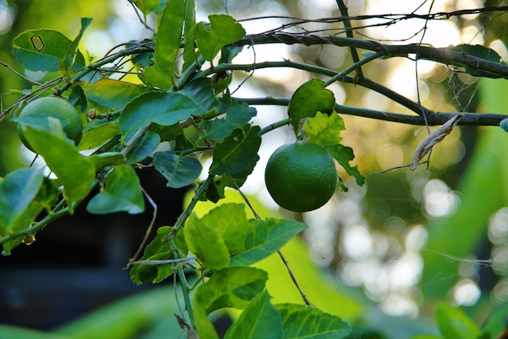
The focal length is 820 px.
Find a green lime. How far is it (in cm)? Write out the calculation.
Location: (301, 176)
Edges: (264, 171), (337, 181)
Size in the image = √((337 − 264)² + (181 − 171)²) = 74 px
True size ≈ 5.4 cm
Distance from the camera = focal length × true size ÷ size in the image = 820 × 5.4 ÷ 74 = 59.8 cm
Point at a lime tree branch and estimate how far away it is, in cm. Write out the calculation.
Location: (331, 75)
Edges: (206, 70), (432, 112)
Size in the image = √((432 − 206)² + (112 − 70)²) = 230 px
True size ≈ 18.7 cm
Distance from the camera = focal length × true size ÷ size in the image = 820 × 18.7 ÷ 230 = 66.7 cm
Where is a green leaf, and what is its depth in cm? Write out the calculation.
Location: (163, 109)
Edges: (119, 121), (214, 96)
Size in the image = √((214 − 119)² + (121 − 96)²) = 98 px
True size ≈ 6.3 cm
Distance from the camera = focal length × true size ÷ size in the image = 820 × 6.3 ÷ 98 = 52.7 cm
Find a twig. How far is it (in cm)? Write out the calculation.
Location: (147, 230)
Edges: (127, 268), (151, 197)
Size in the image = √((151 − 127)² + (268 − 197)²) = 75 px
True size ≈ 4.5 cm
Distance from the camera = focal length × true size ÷ size in the image = 820 × 4.5 ÷ 75 = 49.2 cm
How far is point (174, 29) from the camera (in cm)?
53.8
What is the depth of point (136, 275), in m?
0.583
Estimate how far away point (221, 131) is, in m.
0.581
